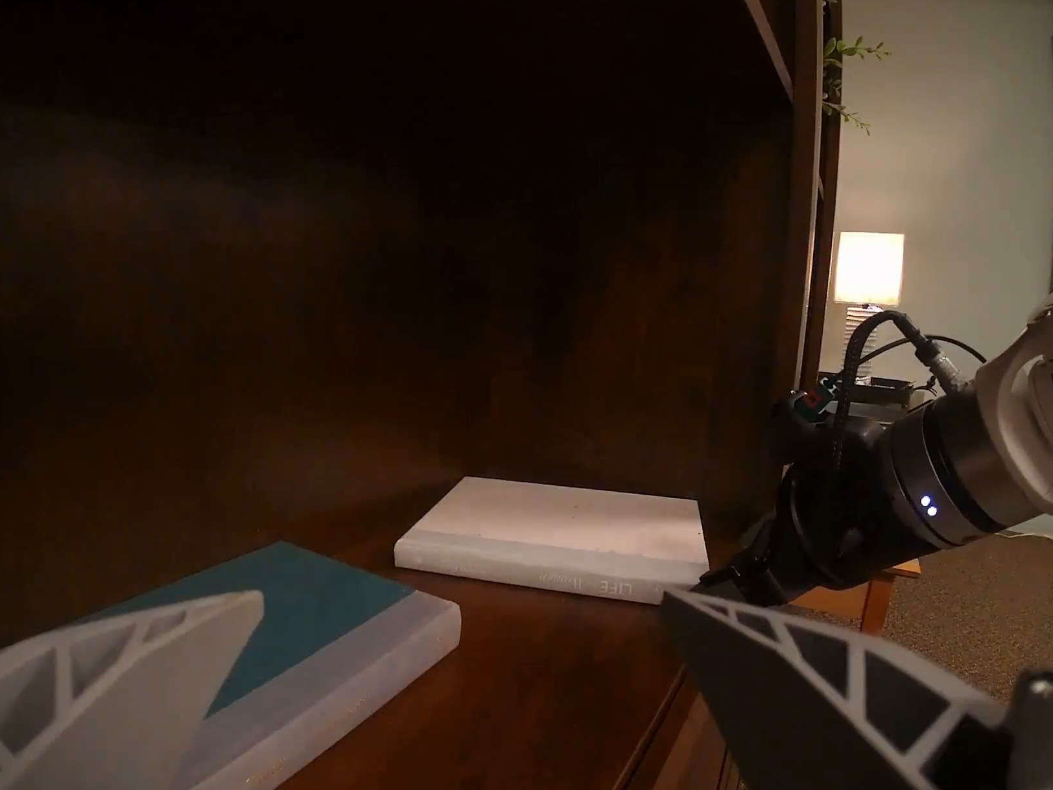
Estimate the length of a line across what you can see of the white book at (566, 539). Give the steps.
Actual size ≈ 23.8 cm
Endpoints: (414, 524), (707, 554)
Size in the image = √((707 − 414)² + (554 − 524)²) = 295 px
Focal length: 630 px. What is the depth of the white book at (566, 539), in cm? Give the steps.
Depth = focal length × actual size ÷ size in the image = 630 × 23.8 ÷ 295 = 50.8 cm
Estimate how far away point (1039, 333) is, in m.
0.234
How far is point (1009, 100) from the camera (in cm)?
233.0
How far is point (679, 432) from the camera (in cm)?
60.5
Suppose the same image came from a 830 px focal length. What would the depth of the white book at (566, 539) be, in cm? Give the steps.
Depth = focal length × actual size ÷ size in the image = 830 × 23.8 ÷ 295 = 67.0 cm
